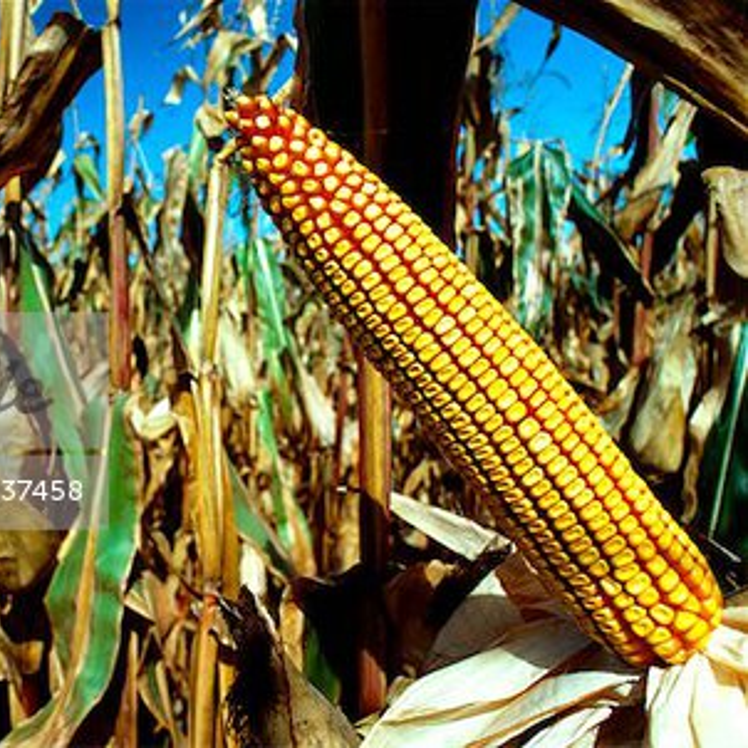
Prompt: The corn cob — real length? In centimetres, please. Number only.
Response: 19.0

Prompt: What's the range from the camera to the corn cob? In centimetres, please. Number only.
Response: 40.7

